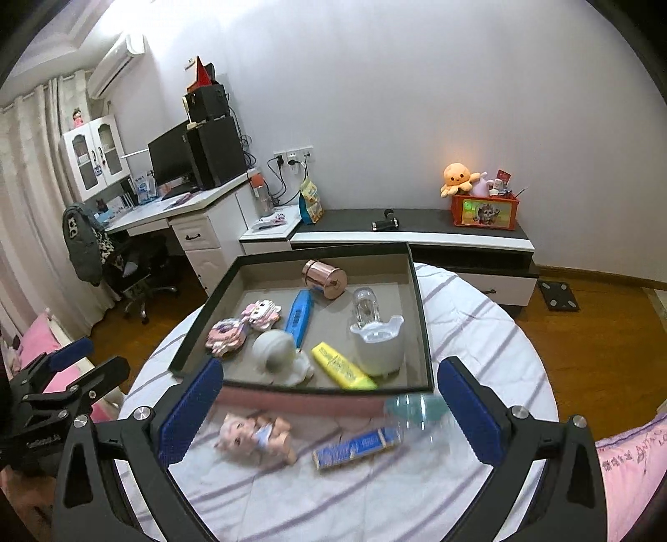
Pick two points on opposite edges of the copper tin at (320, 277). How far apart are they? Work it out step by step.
Actual size ≈ 6.8 cm
Edge pixels: (302, 270), (345, 288)
Apparent size = √((345 − 302)² + (288 − 270)²) = 47 px
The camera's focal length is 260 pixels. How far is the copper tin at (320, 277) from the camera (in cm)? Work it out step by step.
Depth = focal length × actual size / apparent size = 260 × 6.8 / 47 = 37.6 cm
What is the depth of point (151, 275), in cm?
162.3
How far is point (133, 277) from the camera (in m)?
1.48
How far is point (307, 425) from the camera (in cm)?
23.4
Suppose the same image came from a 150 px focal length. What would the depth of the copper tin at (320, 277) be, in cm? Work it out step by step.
Depth = focal length × actual size / apparent size = 150 × 6.8 / 47 = 21.7 cm
